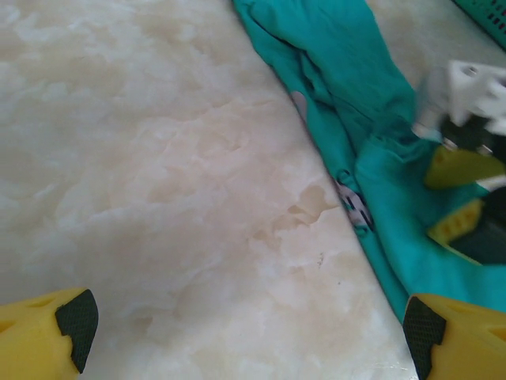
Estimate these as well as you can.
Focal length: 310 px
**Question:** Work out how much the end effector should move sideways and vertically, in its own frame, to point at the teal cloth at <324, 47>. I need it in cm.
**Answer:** right 8 cm and up 7 cm

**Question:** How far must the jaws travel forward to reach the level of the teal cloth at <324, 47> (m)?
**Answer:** 0.28 m

